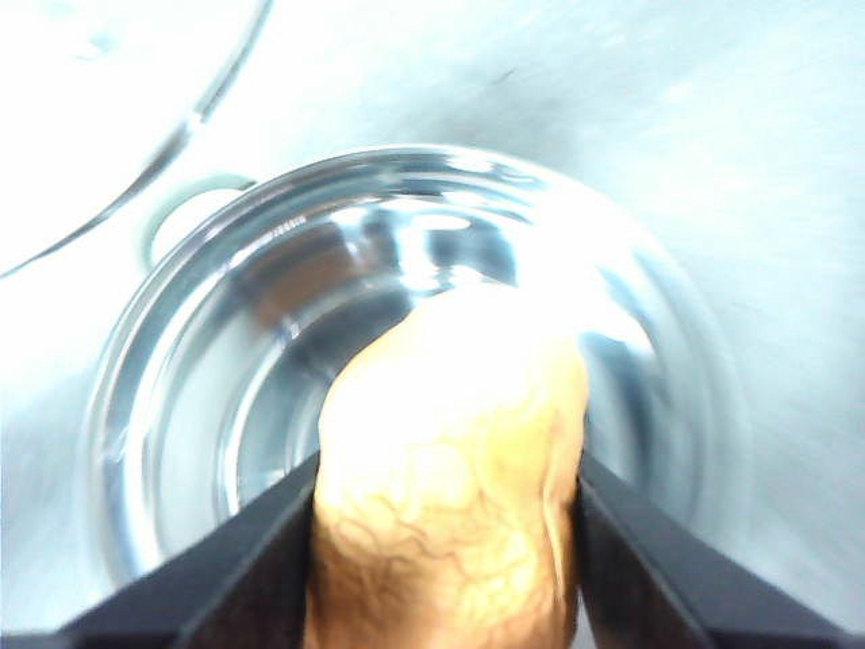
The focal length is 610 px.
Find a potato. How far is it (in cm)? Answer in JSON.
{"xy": [452, 419], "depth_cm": 8.9}
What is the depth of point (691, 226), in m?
0.402
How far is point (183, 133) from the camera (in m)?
0.444
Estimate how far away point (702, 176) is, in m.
0.416
